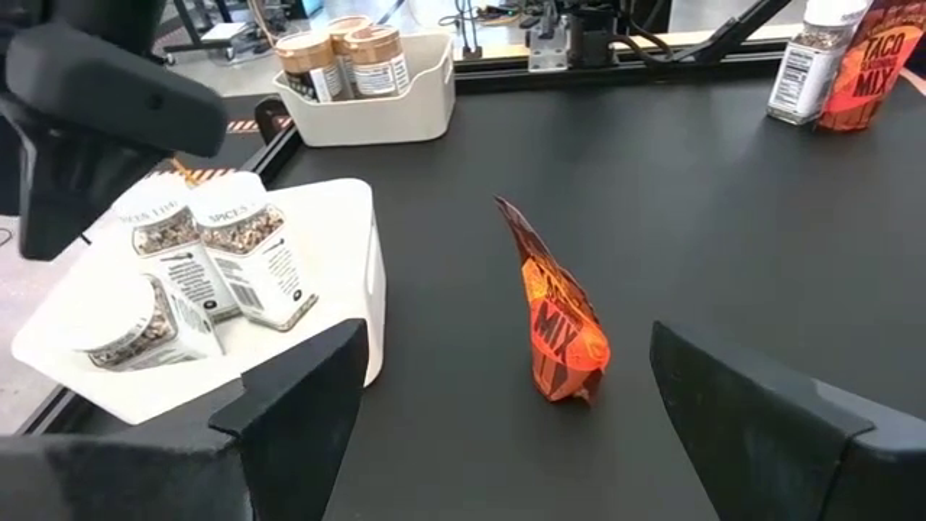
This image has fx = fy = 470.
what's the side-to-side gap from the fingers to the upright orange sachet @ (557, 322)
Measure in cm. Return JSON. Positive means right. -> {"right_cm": 3.9}
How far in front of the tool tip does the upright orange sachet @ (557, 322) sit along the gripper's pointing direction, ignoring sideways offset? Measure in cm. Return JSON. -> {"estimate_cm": 13.4}
